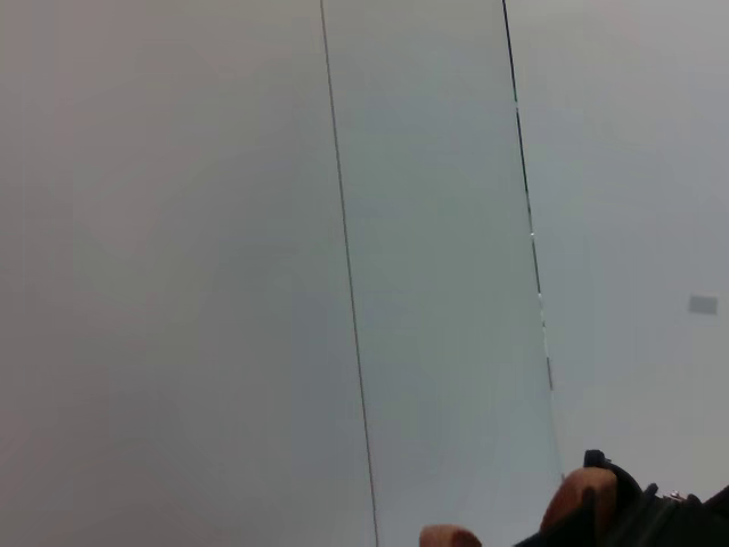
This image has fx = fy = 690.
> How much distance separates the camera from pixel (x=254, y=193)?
roughly 57.7 centimeters
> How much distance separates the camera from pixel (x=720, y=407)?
roughly 80.0 centimeters
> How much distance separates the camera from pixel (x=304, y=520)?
roughly 57.5 centimeters
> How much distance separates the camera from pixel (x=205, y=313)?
roughly 53.0 centimeters
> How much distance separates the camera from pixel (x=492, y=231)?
roughly 81.4 centimeters
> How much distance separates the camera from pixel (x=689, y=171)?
roughly 78.5 centimeters
